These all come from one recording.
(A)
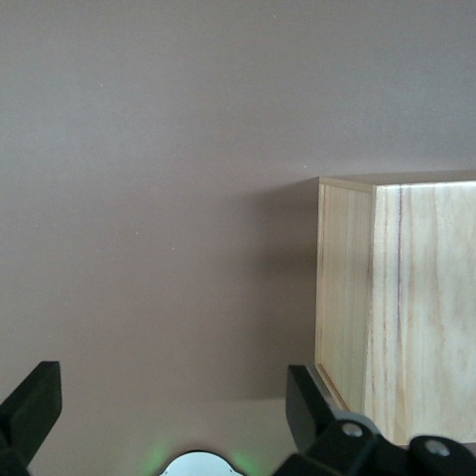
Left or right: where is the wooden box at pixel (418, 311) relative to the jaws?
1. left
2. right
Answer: 2
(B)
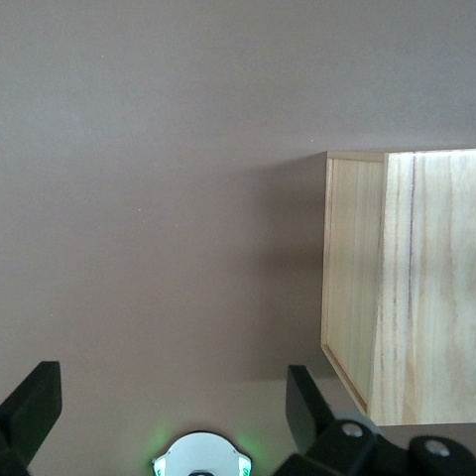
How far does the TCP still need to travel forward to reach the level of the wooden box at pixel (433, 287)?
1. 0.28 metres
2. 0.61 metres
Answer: 1
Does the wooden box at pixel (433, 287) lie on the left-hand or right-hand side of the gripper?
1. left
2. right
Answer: 2
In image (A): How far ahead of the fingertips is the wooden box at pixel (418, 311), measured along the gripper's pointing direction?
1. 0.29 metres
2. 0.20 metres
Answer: 1
